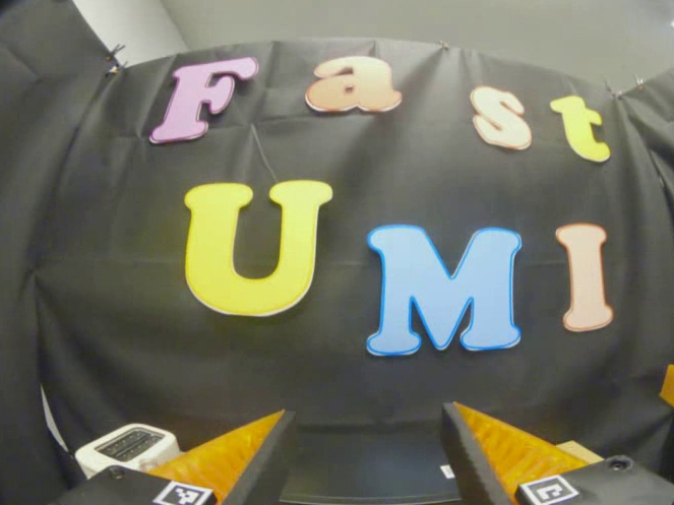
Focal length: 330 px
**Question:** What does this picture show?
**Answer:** Colorful cut-out letters spelling "Fast UMI" hang on a black cloth backdrop, with two black and orange gripper fingers at the bottom of the view.

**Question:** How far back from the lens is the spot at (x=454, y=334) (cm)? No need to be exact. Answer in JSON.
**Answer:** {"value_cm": 67}

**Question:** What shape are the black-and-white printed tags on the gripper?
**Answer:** Square

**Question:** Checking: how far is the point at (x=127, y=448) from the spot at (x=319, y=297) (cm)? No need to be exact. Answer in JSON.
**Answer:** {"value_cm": 56}

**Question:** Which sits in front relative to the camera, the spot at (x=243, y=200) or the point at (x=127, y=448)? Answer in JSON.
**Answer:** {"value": "point at (x=127, y=448)"}

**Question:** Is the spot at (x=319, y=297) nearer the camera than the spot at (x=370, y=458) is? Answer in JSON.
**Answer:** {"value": false}

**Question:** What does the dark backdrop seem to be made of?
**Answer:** Black fabric

